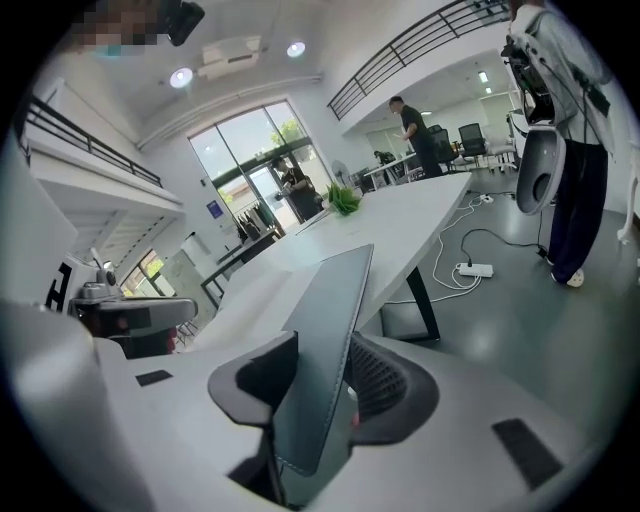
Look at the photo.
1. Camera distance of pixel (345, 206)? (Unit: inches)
18.7 in
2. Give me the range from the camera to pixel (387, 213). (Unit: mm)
315 mm
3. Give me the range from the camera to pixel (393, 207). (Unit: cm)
32.7 cm
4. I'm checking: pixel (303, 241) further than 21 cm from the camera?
yes
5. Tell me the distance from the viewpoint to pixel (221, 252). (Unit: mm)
3656 mm
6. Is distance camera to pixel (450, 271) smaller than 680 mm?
no
